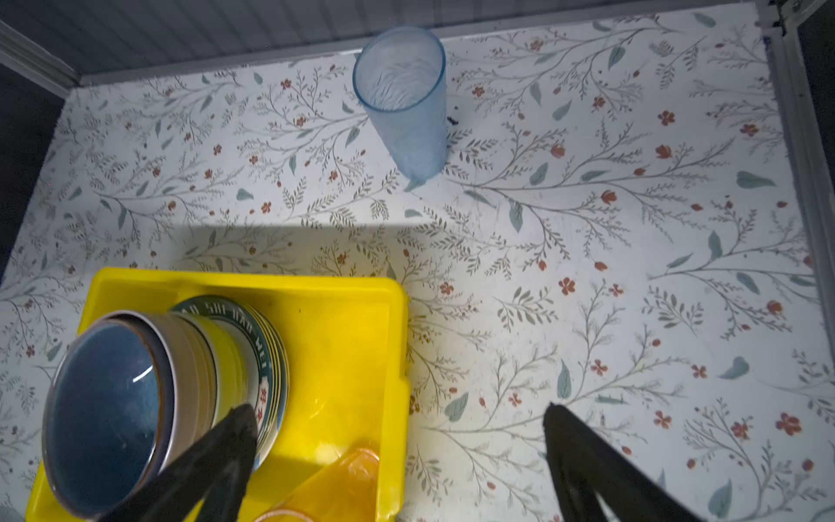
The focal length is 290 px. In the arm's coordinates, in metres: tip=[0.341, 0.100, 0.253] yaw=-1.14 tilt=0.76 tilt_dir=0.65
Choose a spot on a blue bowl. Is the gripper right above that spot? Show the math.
Blue bowl: at (103, 407)
Spot straight below the gripper: (445, 365)
Offset right in the picture ≈ -0.309 m
Offset up in the picture ≈ -0.030 m
Picture right, in the arm's axes = (cos(yaw), sin(yaw)) = (cos(-1.14), sin(-1.14)) = (0.418, -0.909)
Picture up, in the arm's axes = (-sin(yaw), cos(yaw)) = (0.909, 0.418)
Move = offset right × picture right + offset up × picture up = -0.309 × (0.418, -0.909) + (-0.030) × (0.909, 0.418) = (-0.156, 0.268) m
Target = tip + move = (0.341, 0.100) + (-0.156, 0.268) = (0.185, 0.368) m
Distance to move = √((-0.156)² + 0.268²) = 0.310 m
Lined up (within 0.02 m)? 0.310 ≥ 0.02, so no
